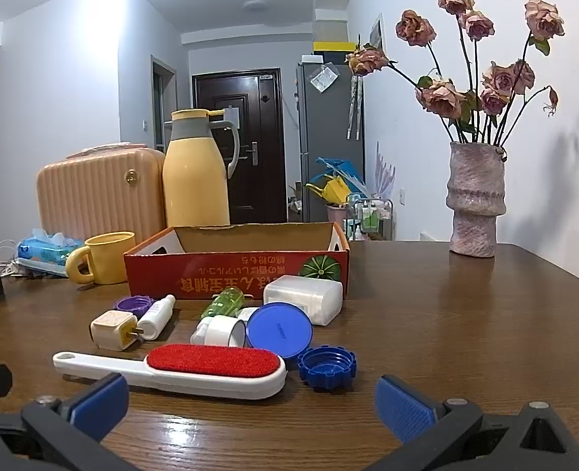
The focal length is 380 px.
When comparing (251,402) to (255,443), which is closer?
(255,443)

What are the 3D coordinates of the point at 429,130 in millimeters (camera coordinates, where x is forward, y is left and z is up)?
(1615, -640, 491)

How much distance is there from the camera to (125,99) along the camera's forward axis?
2.874 m

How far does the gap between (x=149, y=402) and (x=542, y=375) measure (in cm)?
39.0

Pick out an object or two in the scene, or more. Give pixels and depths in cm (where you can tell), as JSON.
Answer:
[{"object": "blue round lid", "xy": [279, 329], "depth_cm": 36.8}, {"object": "white box", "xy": [303, 298]}, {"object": "blue ridged cap", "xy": [327, 367], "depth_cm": 33.1}, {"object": "open red cardboard box", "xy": [237, 269], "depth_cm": 51.9}, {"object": "white jar", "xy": [224, 331], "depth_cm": 35.0}, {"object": "small white bottle", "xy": [157, 316], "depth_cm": 41.8}]

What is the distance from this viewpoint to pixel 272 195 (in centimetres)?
493.8

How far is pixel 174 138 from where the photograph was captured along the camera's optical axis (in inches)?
29.95

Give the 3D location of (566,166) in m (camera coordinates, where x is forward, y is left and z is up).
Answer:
(0.658, -0.605, 0.173)

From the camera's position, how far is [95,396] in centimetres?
9.2

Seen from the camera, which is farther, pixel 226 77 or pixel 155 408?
pixel 226 77

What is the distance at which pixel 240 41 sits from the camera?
179.09 inches

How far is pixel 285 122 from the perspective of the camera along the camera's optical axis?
4.764 metres

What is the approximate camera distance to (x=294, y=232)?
2.411 feet

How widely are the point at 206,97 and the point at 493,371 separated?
16.534 ft

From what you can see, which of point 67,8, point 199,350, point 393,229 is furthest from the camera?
point 67,8

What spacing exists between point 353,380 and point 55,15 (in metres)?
3.766

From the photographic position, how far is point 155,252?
62.6 cm

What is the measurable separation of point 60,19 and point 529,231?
368.0 cm
